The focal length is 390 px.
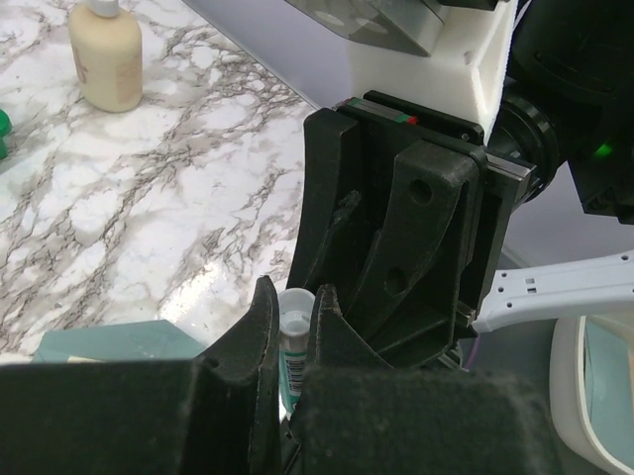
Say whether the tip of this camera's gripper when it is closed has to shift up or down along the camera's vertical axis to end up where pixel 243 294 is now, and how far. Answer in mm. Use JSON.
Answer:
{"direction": "down", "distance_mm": 48}

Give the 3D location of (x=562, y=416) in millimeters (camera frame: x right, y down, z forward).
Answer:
(355, 255, 562)

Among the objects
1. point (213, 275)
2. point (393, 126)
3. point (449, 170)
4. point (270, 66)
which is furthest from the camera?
point (270, 66)

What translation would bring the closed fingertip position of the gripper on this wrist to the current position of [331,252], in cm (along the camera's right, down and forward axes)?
(1.1, -1.4, 0.8)

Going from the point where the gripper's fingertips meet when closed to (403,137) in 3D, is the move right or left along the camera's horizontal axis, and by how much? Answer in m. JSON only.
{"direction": "right", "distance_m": 0.034}

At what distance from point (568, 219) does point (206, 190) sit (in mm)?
587

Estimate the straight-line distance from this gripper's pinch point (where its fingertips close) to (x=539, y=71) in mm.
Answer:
129

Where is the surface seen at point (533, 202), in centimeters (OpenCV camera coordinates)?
(36.5, -6.8, 65.8)

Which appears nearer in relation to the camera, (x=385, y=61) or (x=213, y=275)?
(x=385, y=61)

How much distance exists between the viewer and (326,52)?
66.0 cm

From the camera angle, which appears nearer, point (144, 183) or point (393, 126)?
point (393, 126)

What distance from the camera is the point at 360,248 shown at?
0.556 ft

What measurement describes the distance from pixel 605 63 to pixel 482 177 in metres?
0.077

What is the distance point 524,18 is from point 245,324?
16.2 cm

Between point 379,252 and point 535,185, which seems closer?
point 379,252

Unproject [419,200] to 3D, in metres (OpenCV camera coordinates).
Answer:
(0.030, -0.013, 0.116)

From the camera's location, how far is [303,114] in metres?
0.672

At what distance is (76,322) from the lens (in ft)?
1.355

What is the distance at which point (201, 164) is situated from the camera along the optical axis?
55.3 cm

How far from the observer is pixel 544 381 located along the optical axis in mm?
619

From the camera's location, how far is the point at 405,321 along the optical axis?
15.8 cm

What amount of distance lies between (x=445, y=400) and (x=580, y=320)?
2.279 ft

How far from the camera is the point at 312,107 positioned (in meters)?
0.688

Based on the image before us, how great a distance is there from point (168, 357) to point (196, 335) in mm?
39

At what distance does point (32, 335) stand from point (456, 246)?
44.0 cm

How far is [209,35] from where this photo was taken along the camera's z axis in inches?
26.21

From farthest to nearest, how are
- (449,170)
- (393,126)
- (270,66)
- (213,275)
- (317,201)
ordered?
1. (270,66)
2. (213,275)
3. (317,201)
4. (393,126)
5. (449,170)
